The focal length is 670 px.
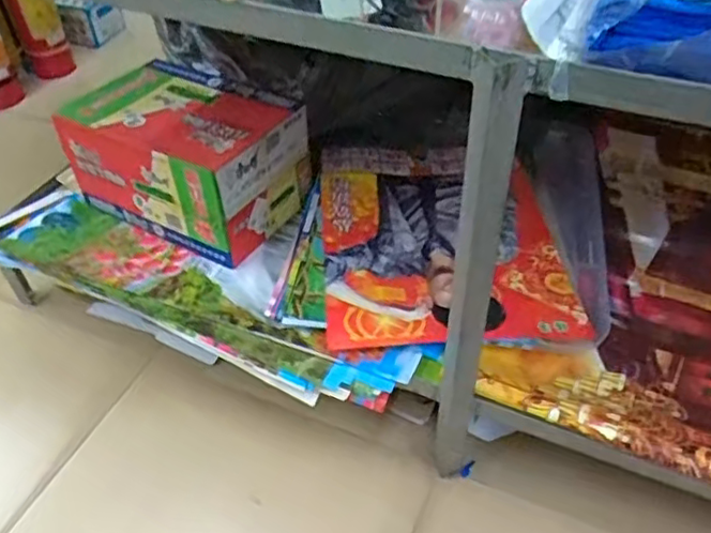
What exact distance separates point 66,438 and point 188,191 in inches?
20.24

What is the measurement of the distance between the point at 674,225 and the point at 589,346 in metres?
0.413

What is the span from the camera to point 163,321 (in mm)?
1095

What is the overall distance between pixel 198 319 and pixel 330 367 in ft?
0.760

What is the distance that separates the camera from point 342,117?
1424mm

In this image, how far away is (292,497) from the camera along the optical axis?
1.106 metres

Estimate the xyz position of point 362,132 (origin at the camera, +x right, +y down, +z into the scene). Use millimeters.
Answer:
(15, -288, 1438)

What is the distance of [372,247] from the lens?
1.210 meters

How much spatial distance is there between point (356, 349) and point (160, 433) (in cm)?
42.4

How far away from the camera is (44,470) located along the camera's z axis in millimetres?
1190

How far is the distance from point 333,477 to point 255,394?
0.230m

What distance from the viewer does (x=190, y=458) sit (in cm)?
115.6

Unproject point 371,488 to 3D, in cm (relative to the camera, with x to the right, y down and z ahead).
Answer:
(2.6, 36.7, 110.2)

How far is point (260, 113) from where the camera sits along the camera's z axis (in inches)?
47.10

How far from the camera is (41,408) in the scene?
1.304 meters

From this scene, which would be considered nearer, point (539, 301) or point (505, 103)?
point (505, 103)

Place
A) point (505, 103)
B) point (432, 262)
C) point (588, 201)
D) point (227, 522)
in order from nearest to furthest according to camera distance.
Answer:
point (505, 103) → point (227, 522) → point (432, 262) → point (588, 201)

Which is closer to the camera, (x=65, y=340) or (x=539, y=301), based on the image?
(x=539, y=301)

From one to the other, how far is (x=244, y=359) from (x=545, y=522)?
1.781 ft

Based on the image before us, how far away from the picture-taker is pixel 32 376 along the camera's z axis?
1348 mm

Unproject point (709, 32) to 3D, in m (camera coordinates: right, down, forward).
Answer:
(0.265, -0.175, 0.498)

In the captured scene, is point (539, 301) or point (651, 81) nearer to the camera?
point (651, 81)

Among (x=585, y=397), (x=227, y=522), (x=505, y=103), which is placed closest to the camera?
(x=505, y=103)
